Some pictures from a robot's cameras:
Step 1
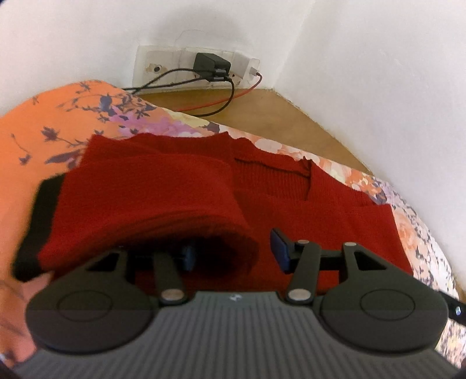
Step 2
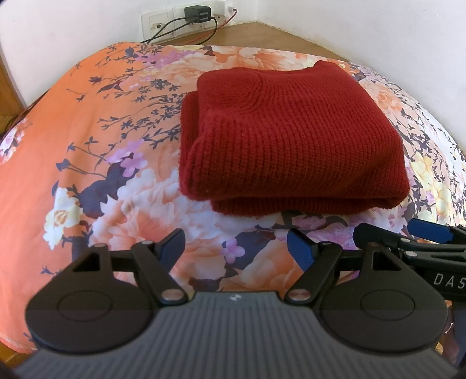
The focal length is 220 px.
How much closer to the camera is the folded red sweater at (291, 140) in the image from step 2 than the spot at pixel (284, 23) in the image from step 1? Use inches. 11.6 inches.
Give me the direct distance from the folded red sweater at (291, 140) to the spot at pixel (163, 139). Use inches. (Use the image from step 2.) 6.8 inches.
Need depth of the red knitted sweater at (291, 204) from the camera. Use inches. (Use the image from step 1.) 10.5 inches.
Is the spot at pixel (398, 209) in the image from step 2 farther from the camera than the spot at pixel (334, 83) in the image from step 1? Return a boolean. False
